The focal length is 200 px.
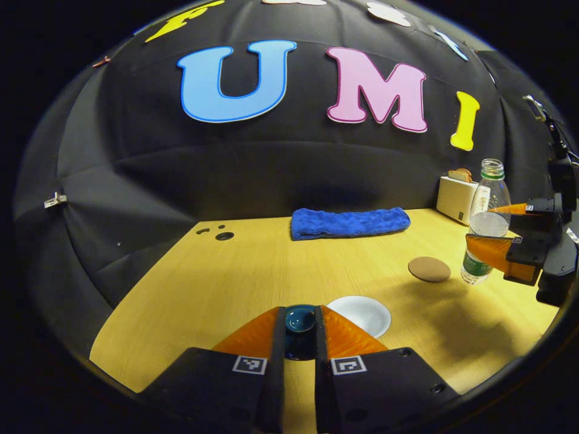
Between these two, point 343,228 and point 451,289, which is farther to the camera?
point 343,228

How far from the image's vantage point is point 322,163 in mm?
524

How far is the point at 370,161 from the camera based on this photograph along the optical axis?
52.9 cm

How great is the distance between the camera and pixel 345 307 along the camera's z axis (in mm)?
200

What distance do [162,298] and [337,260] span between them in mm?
352

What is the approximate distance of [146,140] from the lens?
1.338 ft

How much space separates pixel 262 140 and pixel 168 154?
283 mm

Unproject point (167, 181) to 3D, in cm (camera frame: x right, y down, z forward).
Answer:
(-37.6, -12.5, 49.6)

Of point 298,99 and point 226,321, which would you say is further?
point 298,99

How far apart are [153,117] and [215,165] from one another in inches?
10.80

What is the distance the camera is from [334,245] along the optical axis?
44.4cm

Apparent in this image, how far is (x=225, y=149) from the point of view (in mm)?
475

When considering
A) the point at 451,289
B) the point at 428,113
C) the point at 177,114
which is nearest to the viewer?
the point at 451,289

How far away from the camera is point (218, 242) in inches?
19.21

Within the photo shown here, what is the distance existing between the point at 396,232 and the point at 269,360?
0.512 metres

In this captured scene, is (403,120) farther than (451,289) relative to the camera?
Yes

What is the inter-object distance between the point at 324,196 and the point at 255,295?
1.327 feet

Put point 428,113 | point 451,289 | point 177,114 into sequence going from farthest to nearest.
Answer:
point 428,113
point 177,114
point 451,289

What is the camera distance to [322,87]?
40.3 cm

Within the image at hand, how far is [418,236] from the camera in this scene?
432mm

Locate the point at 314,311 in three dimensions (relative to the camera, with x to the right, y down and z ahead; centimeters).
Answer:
(1.8, 8.1, 12.6)

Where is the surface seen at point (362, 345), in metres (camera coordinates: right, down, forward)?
(0.040, 0.081, 0.078)

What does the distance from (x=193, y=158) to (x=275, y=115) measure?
0.262 m
